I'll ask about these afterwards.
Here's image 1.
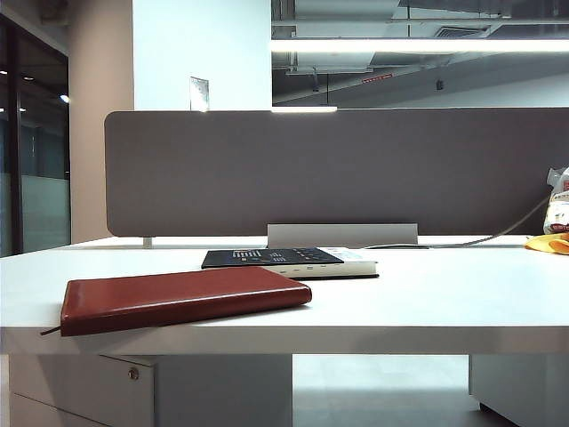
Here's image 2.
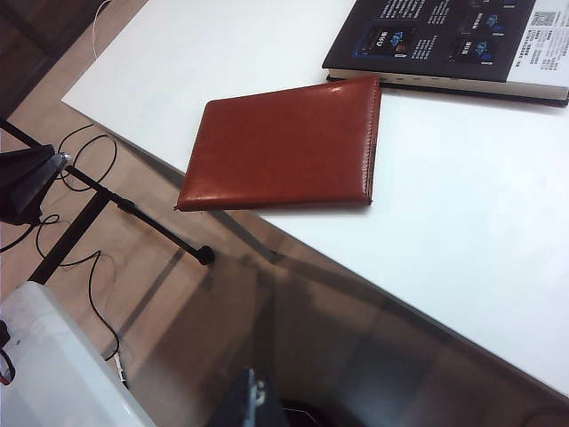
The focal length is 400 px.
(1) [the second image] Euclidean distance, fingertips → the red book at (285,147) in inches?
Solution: About 13.9 inches.
